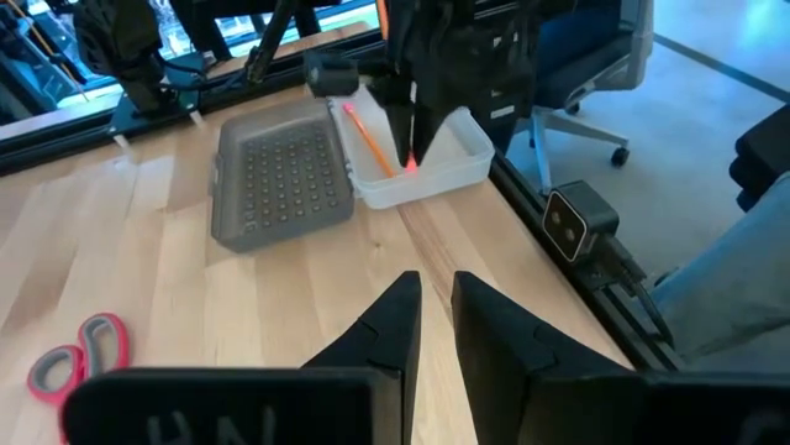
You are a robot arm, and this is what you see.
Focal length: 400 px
### If each half of the frame held a separate inventory, which half's inventory, right or left, would contain the scissors?
Left

### Would cropping away the right half of this picture keep the scissors in view?
Yes

